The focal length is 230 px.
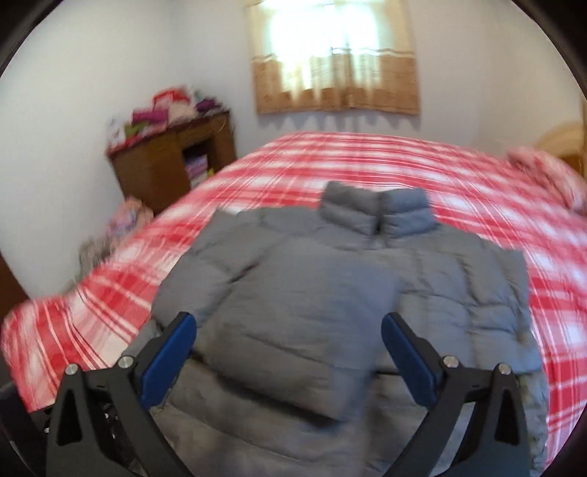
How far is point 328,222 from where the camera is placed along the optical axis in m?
0.339

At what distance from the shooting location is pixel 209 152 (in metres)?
1.921

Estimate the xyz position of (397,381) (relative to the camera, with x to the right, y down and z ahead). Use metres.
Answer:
(0.088, 0.105, 0.142)

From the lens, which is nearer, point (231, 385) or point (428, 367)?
point (428, 367)

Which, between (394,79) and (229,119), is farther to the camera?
(229,119)

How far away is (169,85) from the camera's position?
1635 mm

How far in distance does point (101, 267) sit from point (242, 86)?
2159 millimetres

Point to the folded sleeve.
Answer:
[293, 330]

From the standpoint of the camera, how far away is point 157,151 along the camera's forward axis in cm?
127.8

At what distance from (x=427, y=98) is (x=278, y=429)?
7.186 feet

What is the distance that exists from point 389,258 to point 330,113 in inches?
76.10

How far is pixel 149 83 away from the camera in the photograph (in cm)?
140.7

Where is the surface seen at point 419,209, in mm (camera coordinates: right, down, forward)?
(199, -61, 293)

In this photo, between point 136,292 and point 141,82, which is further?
point 141,82

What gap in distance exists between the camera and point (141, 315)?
24.2 centimetres

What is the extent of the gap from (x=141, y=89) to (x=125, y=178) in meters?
0.931

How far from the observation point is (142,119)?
124.4cm

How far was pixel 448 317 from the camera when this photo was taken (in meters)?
0.179
